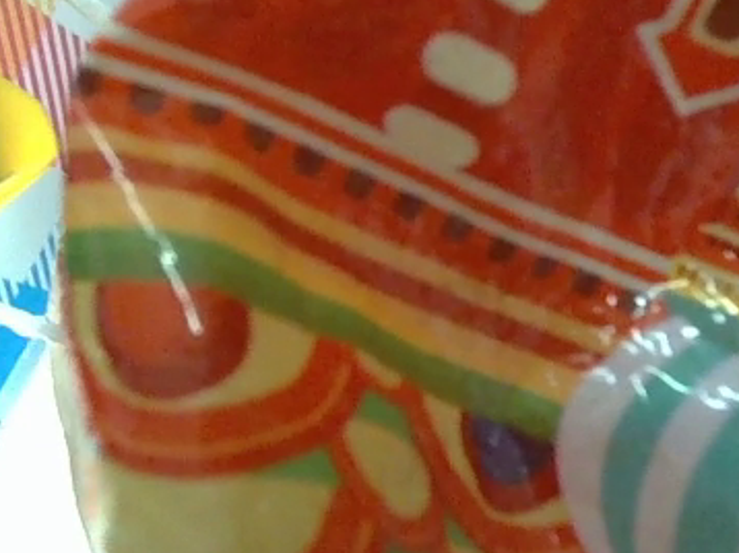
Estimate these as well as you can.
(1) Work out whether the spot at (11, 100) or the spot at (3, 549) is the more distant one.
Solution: The spot at (3, 549)
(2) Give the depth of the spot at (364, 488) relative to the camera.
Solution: 5.9 centimetres
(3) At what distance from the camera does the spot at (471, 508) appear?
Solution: 6.3 centimetres
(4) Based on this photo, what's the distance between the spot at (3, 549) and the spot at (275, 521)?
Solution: 54.1 centimetres
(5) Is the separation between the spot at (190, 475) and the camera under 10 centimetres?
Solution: Yes
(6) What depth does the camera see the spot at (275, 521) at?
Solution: 5.6 centimetres
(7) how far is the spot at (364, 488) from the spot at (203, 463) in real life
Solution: 1.2 centimetres
